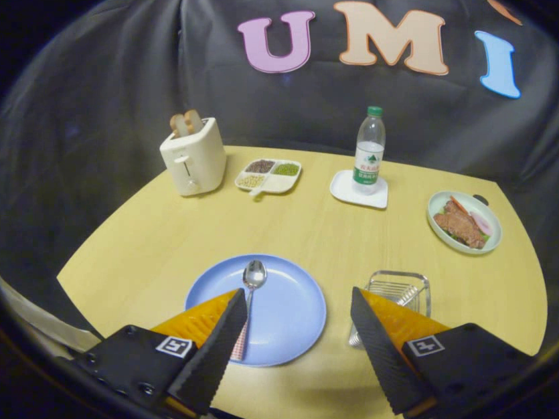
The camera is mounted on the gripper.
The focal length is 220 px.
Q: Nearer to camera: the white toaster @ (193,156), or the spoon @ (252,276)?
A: The spoon.
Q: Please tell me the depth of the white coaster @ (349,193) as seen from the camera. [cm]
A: ~50.2 cm.
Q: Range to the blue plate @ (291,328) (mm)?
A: ~269 mm.
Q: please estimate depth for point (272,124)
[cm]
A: ~76.4 cm.
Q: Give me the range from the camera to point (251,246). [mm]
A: ~413 mm.
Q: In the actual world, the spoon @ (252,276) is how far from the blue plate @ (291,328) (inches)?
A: ~4.7 in.
